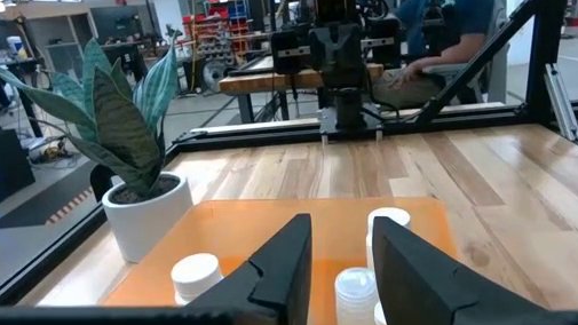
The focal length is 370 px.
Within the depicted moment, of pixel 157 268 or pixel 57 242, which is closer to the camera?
pixel 157 268

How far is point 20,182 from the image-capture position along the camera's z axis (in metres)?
3.399

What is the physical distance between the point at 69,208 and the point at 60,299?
2.839 meters

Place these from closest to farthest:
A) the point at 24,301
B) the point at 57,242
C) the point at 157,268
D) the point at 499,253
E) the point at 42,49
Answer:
1. the point at 157,268
2. the point at 499,253
3. the point at 24,301
4. the point at 57,242
5. the point at 42,49

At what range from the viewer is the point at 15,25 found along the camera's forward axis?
4.040 m

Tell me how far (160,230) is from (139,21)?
15.328 feet

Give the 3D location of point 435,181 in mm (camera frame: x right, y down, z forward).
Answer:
(217, 28, 535)

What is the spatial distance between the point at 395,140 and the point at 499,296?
69.6cm

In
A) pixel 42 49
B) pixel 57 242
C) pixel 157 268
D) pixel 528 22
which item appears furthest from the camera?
pixel 42 49

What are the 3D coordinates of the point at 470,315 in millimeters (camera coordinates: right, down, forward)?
(27, 23, 53)

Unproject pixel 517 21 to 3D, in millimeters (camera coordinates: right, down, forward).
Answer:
(411, -254, 639)

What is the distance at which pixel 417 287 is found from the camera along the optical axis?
0.068 m

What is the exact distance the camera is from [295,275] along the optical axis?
74 mm

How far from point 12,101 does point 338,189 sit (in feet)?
14.664

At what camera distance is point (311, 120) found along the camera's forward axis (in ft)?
2.802

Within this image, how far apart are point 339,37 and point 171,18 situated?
4430 millimetres

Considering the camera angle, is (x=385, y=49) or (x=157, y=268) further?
(x=385, y=49)

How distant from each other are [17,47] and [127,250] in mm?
4697

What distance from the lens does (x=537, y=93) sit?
66.9 cm

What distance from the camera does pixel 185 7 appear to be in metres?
4.388

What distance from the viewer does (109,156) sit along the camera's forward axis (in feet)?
1.331

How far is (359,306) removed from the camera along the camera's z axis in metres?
0.257

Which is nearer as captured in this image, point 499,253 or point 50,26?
point 499,253
